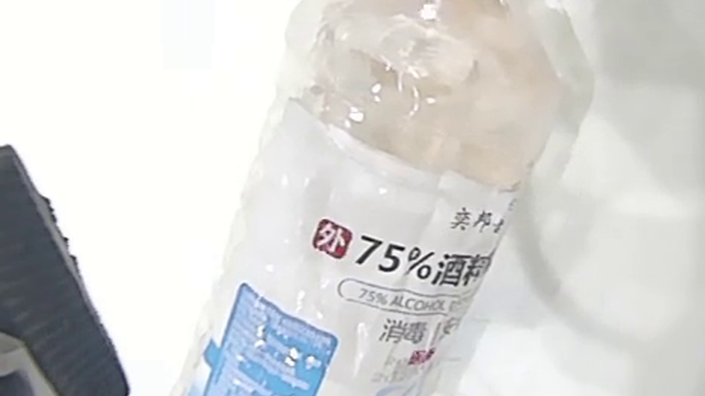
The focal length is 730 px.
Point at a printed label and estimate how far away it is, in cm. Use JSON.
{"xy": [359, 263], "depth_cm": 15.1}
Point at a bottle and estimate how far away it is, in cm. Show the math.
Pixel: (419, 97)
Opposite edges: (260, 150), (503, 230)
Size in the image = √((503 - 260)² + (230 - 150)²) = 256 px
Actual size ≈ 5.6 cm
Distance from the camera = focal length · actual size / size in the image = 730 · 5.6 / 256 = 16.0 cm
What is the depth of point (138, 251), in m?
0.25
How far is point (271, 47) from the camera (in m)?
0.21
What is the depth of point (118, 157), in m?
0.24
